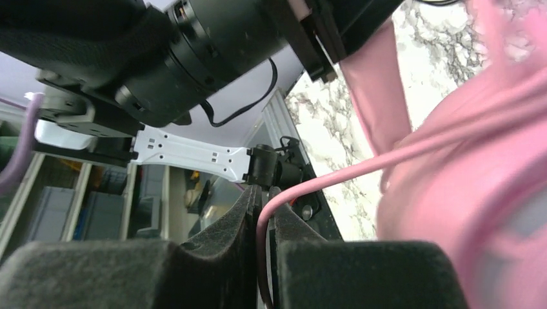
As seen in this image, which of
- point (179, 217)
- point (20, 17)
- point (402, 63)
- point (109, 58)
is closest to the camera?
point (20, 17)

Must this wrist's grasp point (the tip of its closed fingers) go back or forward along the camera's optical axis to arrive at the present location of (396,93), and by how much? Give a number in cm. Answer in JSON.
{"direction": "forward", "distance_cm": 5.3}

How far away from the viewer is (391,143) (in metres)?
0.20

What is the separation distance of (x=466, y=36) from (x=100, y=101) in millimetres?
451

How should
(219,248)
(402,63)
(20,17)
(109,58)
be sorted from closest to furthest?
(219,248) < (20,17) < (109,58) < (402,63)

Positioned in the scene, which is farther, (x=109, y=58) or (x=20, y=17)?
(x=109, y=58)

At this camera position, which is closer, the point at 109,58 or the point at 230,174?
the point at 109,58

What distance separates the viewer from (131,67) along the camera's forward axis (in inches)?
6.24

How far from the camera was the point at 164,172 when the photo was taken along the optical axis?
103.12 inches

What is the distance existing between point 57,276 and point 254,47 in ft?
0.47

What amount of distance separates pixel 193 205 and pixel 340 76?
2.61 meters

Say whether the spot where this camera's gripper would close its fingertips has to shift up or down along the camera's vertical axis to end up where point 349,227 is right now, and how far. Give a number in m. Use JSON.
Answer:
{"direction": "down", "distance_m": 0.105}

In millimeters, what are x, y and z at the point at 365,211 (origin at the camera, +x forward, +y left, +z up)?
(463, -150, -92)

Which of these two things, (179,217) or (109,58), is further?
(179,217)

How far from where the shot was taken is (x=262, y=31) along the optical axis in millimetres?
149

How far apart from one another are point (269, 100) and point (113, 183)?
6.571ft

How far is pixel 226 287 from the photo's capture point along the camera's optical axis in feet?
0.20

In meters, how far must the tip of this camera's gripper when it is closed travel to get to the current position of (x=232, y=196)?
0.76

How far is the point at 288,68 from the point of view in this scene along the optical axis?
753 millimetres

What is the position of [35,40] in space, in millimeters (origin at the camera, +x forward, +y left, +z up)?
(115, 99, 48)

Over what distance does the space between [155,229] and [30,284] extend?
7.798 feet

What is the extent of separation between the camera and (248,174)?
52.2cm

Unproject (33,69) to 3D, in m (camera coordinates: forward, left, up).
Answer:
(0.622, 0.543, 0.195)

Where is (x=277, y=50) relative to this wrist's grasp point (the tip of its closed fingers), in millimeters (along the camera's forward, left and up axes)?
(17, -6, 82)

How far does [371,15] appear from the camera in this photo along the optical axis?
171mm

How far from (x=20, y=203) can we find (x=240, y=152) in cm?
207.2

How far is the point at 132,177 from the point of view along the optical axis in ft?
7.71
